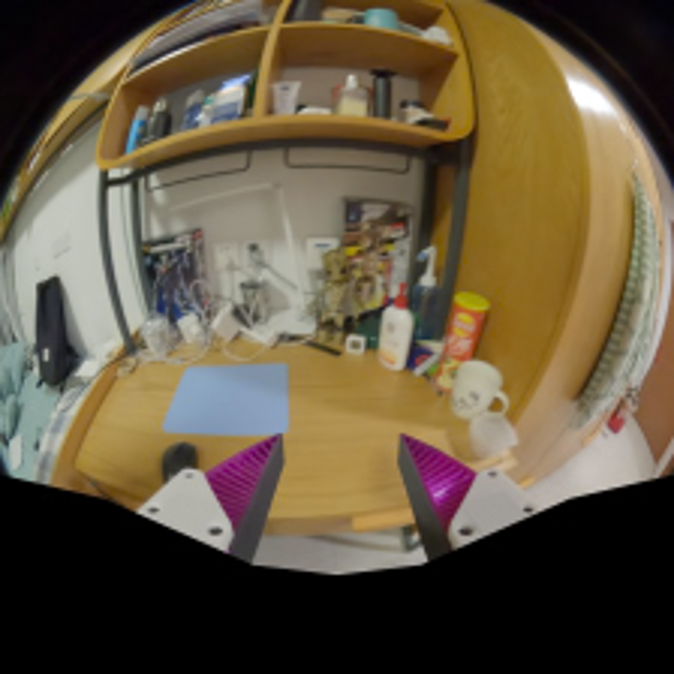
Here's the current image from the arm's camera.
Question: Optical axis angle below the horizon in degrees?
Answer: 32

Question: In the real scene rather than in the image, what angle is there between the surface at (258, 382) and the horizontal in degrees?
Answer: 1

